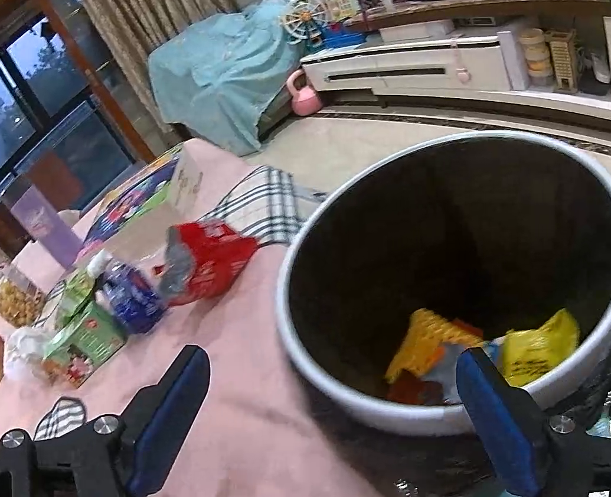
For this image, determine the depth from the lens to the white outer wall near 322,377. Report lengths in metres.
Its depth is about 0.152m.
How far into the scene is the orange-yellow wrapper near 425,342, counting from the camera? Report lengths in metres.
I'd say 0.251m.
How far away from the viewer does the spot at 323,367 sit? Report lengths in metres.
Approximately 0.180m.
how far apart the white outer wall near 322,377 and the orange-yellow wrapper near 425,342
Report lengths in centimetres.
Straight line: 12.8cm.
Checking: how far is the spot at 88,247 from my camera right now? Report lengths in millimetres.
Approximately 437mm.
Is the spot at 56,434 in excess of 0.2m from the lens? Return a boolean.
True
